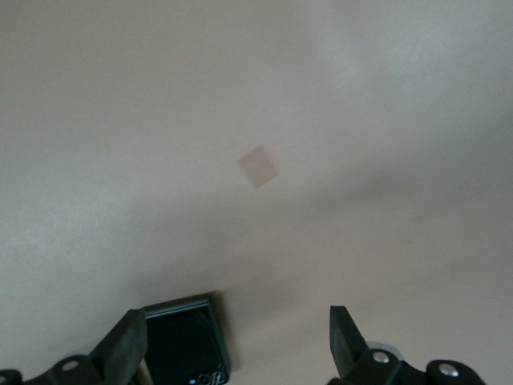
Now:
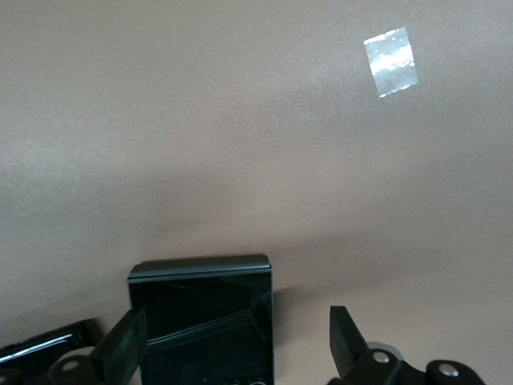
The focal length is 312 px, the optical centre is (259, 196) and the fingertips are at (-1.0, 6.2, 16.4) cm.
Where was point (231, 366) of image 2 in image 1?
[200, 363]
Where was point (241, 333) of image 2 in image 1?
[201, 342]
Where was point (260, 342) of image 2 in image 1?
[213, 346]
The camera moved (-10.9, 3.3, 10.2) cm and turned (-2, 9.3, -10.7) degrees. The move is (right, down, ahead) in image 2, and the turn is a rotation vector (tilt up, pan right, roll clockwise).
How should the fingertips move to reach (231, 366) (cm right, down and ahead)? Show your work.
Same point in image 1: (200, 363)
Lens distortion: small
Without the rotation = (200, 363) rotated by (2, -9.3, 10.7) degrees = (116, 339)
Disparity in x = 116 − 231 = -115 px
Pixels from centre = 116 − 259 = -143 px
Depth = (focal length × move right − pixels from centre × move ahead) ÷ disparity = (312 × (-10.9) − (-143) × 10.2) ÷ (-115) = (-3400.8 − (-1458.6)) ÷ (-115) = -1942.2 ÷ (-115) = 16.9 cm
Right of the camera ≈ -1.5 cm
Down from the camera ≈ 9.4 cm
From the fingertips = (right, down, depth) − fingertips = (-1.5, 9.4, 16.9) − (-1.0, 6.2, 16.4) = (-0.5, 3.2, 0.5) cm
Would the fingertips close on that exact spot? no
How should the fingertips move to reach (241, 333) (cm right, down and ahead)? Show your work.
Same point in image 1: (201, 342)
Lens distortion: small
Without the rotation = (201, 342) rotated by (2, -9.3, 10.7) degrees = (121, 318)
Disparity in x = 121 − 241 = -120 px
Pixels from centre = 121 − 259 = -138 px
Depth = (focal length × move right − pixels from centre × move ahead) ÷ disparity = (312 × (-10.9) − (-138) × 10.2) ÷ (-120) = (-3400.8 − (-1407.6)) ÷ (-120) = -1993.2 ÷ (-120) = 16.6 cm
Right of the camera = (x − centre x) × depth ÷ focal length = (241 − 259) × 16.6 ÷ 312 = -1.0 cm
Down from the camera = (y − centre y) × depth ÷ focal length = (333 − 196) × 16.6 ÷ 312 = 7.3 cm
From the fingertips = (right, down, depth) − fingertips = (-1.0, 7.3, 16.6) − (-1.0, 6.2, 16.4) = (0.0, 1.1, 0.2) cm
Would the fingertips close on that exact spot? maybe
